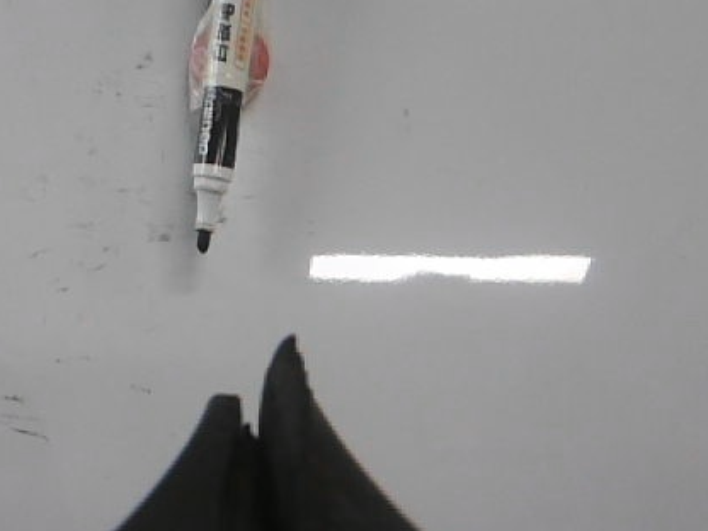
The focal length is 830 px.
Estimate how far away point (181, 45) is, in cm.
33.0
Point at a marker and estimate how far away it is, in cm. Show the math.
Pixel: (227, 48)
Edges: (190, 68), (263, 74)
Size in pixels = sqrt((263 - 190)^2 + (74 - 68)^2) = 73 px
Real size: about 2.8 cm
Depth = focal length * real size / size in pixels = 830 * 2.8 / 73 = 31.8 cm
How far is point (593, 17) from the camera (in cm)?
33.3
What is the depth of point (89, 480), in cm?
31.4
